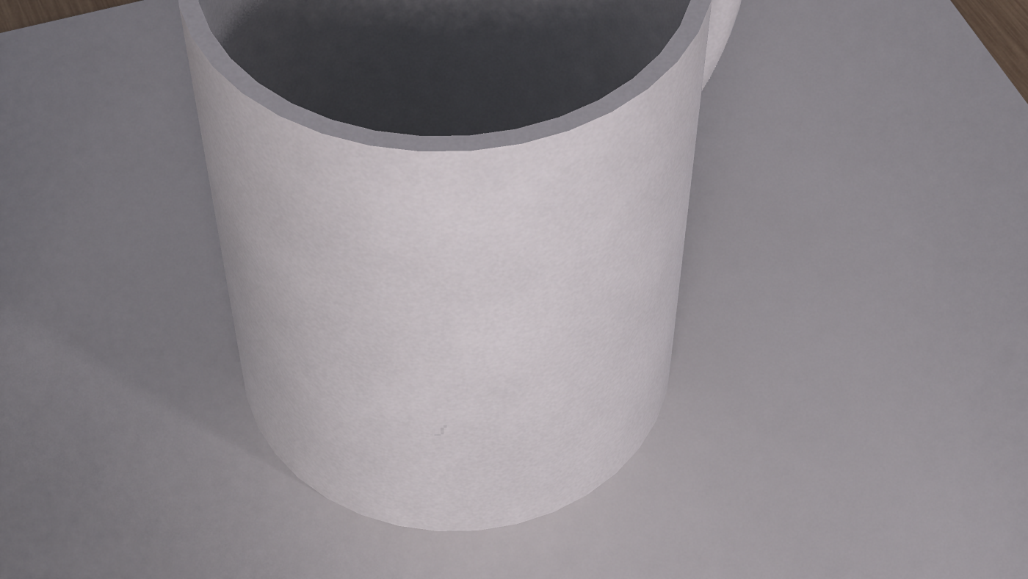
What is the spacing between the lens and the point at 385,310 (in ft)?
0.97

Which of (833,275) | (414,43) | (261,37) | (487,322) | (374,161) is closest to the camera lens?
(374,161)

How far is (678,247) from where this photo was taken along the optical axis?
0.33 m

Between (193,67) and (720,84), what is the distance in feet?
0.52

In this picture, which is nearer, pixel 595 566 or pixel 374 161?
pixel 374 161

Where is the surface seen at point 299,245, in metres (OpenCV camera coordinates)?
(-0.033, -0.007, 0.294)

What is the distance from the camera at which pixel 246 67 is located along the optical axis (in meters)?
0.33

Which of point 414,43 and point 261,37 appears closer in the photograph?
point 261,37

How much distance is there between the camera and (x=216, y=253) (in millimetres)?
386

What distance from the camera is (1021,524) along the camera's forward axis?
0.35m

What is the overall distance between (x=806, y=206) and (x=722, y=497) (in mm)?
75

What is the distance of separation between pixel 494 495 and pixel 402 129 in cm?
8.1

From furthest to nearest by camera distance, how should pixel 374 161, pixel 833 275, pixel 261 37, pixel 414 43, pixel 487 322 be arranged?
pixel 833 275 > pixel 414 43 > pixel 261 37 > pixel 487 322 > pixel 374 161

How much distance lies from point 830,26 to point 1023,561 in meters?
0.14

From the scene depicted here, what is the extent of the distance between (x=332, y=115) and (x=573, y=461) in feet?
0.27

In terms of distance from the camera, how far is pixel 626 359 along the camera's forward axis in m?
0.33

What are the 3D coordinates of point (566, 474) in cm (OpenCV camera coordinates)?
(0.9, 3.3, 34.0)

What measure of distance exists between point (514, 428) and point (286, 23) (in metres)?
0.08

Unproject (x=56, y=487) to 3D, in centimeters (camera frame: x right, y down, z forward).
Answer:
(-8.4, 3.6, 35.0)

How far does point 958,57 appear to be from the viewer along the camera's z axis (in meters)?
0.42

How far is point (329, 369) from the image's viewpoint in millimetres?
316

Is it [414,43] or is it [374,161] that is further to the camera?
[414,43]

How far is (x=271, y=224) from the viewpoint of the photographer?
11.62 inches
